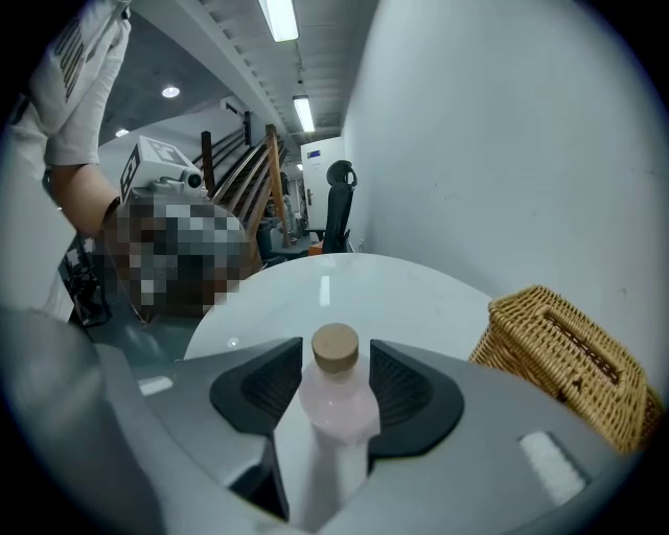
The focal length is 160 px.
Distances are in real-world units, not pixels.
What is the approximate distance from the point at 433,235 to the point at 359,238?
139.3 centimetres

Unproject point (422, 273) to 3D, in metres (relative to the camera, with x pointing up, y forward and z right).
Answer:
(-0.023, 0.391, 0.230)

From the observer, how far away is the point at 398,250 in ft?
2.62

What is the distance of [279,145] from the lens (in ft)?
9.05

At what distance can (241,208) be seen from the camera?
152.5 centimetres

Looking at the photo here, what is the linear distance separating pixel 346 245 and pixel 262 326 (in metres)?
0.95

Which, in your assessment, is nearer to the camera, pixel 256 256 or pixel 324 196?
pixel 256 256

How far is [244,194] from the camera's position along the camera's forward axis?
1.66m

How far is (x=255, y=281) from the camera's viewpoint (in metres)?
0.40

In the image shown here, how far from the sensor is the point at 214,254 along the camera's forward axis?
116 mm

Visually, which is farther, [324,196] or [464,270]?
[324,196]

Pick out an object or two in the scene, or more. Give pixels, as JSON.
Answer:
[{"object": "small bottle", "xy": [340, 406]}]

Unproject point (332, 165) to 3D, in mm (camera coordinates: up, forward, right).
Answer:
(605, 873, -23)

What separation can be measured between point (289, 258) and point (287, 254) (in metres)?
0.03

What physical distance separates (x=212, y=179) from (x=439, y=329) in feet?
12.60

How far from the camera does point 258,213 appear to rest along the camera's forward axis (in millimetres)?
2020

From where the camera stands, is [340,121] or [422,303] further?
[340,121]

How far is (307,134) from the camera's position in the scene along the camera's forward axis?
276.0 centimetres
